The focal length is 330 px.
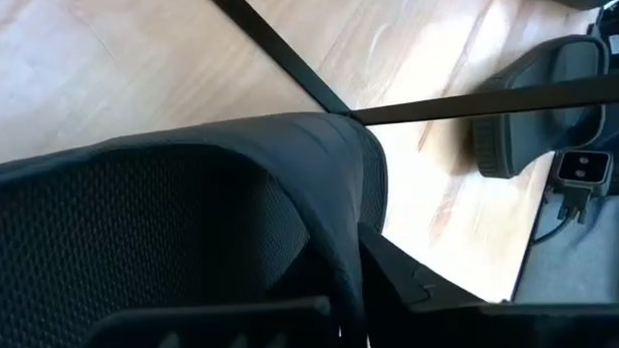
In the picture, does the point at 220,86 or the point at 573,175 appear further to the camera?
the point at 573,175

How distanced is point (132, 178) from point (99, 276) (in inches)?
1.41

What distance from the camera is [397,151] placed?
21.4 centimetres

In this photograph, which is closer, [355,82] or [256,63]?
[256,63]

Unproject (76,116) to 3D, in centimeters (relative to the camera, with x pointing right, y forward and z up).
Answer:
(-7.9, 11.1, 1.9)

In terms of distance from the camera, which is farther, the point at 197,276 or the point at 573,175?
the point at 573,175

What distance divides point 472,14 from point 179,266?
0.936 ft

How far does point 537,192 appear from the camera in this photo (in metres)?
0.370

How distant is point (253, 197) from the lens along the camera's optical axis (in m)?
0.142

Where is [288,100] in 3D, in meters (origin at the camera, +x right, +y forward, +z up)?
(-0.010, 0.162, 0.036)

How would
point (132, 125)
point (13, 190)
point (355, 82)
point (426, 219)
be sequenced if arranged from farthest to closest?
1. point (426, 219)
2. point (355, 82)
3. point (132, 125)
4. point (13, 190)

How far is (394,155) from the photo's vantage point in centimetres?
21.3

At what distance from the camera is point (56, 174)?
10.3cm

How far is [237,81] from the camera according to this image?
0.145m

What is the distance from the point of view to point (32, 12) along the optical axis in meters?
0.104

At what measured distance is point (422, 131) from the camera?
0.756 feet

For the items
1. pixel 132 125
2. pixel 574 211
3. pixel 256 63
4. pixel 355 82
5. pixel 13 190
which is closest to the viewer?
pixel 13 190

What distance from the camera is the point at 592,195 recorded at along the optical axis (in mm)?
356

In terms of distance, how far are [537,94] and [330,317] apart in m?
0.102

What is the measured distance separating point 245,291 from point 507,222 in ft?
0.953

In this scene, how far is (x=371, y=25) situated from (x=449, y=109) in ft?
0.323

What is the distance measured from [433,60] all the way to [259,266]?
19.0 centimetres

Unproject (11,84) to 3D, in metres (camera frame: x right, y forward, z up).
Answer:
(-0.092, 0.102, 0.028)
